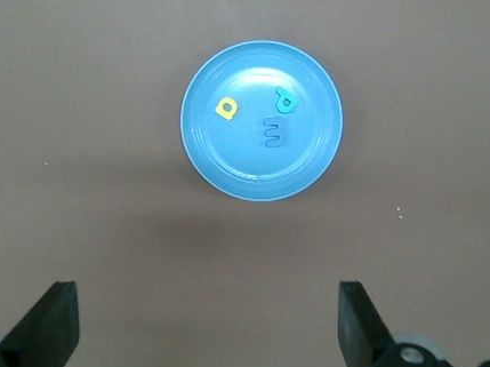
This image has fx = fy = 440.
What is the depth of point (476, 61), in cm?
56.4
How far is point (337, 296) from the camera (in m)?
0.594
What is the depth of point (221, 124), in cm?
55.8
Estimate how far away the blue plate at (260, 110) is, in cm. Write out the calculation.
Actual size ≈ 19.7 cm
Edge pixels: (181, 121), (342, 121)
Apparent size = 342 - 181 = 161 px
Distance = focal length * actual size / apparent size = 440 * 19.7 / 161 = 53.8 cm
